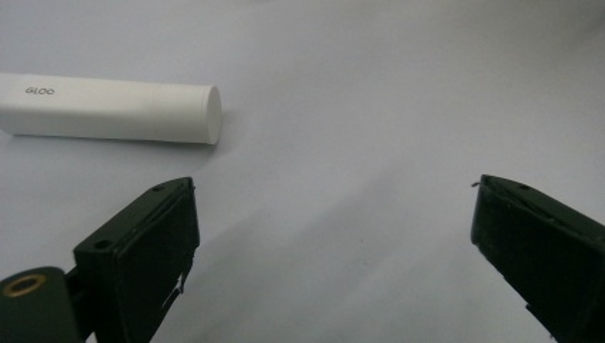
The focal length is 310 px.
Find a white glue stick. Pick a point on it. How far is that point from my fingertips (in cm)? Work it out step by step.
Where the fingertips would meet: pixel (329, 192), depth ≈ 11.4 cm
White glue stick: pixel (114, 109), depth ≈ 12.1 cm
Ahead = object depth − fingertip depth = 12.1 − 11.4 = 0.7 cm
Right of the fingertips ≈ -8.4 cm
Down from the fingertips ≈ -3.2 cm
Total distance = √(ahead² + right² + down²) = √(0.7² + (-8.4)² + (-3.2)²) = 9.0 cm
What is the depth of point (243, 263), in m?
0.118
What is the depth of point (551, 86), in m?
0.176
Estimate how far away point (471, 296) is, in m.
0.118
